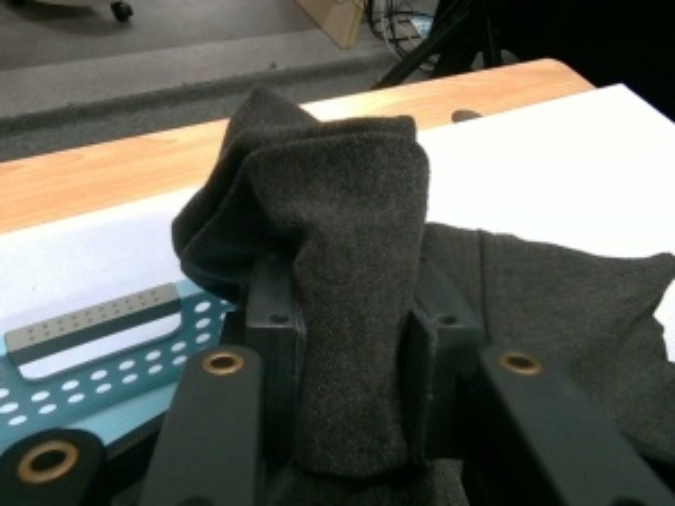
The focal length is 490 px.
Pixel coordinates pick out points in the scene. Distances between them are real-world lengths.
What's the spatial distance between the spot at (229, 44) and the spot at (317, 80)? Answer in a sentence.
distance from the spot at (229, 44) to the spot at (317, 80) is roughly 0.327 m
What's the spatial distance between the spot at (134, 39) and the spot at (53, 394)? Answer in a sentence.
distance from the spot at (134, 39) to the spot at (53, 394) is roughly 1.577 m
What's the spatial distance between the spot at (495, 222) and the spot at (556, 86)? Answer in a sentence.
distance from the spot at (495, 222) to the spot at (556, 86) is roughly 0.336 m
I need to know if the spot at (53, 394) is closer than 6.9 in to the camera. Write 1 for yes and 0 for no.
0
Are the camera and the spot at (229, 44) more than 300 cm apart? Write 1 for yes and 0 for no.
0
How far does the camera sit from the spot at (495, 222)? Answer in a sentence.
From the lens, the spot at (495, 222) is about 0.462 m away.
